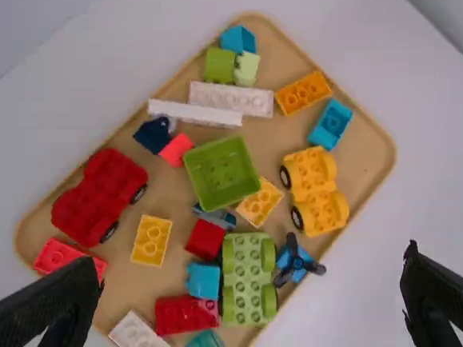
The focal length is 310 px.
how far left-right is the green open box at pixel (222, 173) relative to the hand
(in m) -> 0.029 metres left
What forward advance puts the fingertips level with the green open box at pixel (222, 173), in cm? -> 22.6 centimetres
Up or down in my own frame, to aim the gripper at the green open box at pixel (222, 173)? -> down
